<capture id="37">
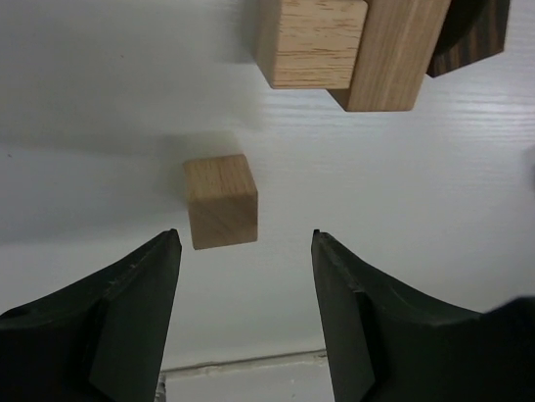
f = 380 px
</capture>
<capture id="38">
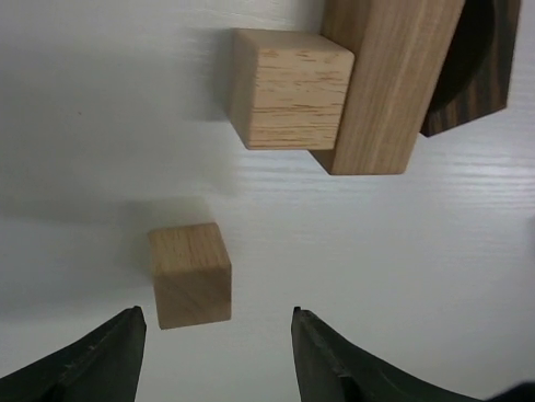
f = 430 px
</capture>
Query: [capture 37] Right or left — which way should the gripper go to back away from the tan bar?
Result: left
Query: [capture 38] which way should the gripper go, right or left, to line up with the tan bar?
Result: right
